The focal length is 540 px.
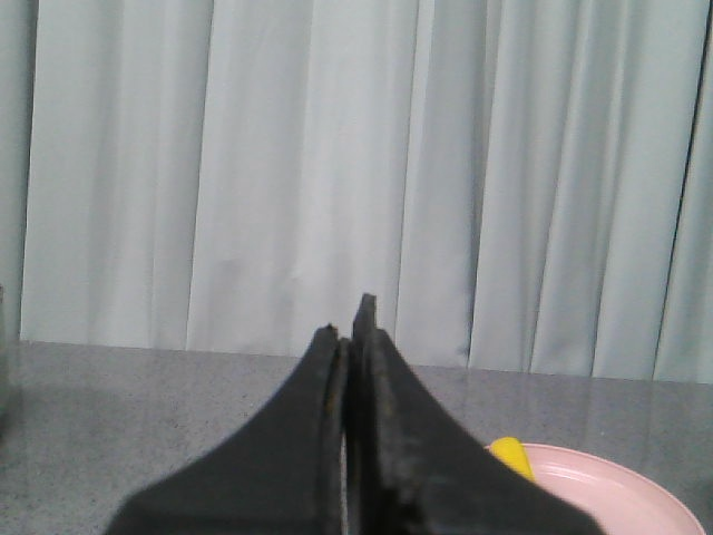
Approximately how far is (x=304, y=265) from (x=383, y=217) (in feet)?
0.456

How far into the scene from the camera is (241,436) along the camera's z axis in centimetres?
7.5

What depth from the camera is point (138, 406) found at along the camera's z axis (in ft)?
2.085

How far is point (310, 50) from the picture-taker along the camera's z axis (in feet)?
2.561

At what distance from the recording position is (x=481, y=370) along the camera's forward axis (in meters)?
0.836

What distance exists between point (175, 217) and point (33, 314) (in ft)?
0.865

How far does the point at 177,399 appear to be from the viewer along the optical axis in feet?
2.164

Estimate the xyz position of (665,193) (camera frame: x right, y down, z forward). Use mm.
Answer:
(450, -72, 805)

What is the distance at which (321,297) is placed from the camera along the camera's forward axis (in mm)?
828

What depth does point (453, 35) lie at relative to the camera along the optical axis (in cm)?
77.3

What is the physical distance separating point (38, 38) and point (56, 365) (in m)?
0.457

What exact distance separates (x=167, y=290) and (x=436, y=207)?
42.0cm

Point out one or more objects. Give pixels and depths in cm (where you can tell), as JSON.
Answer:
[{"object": "banana", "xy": [510, 455]}, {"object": "plate", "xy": [601, 496], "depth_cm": 48.9}]

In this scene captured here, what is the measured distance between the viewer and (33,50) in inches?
30.72

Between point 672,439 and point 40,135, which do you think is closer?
point 672,439

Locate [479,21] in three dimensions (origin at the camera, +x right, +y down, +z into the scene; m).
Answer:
(0.173, -0.313, 0.778)

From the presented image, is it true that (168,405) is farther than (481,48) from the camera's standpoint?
No
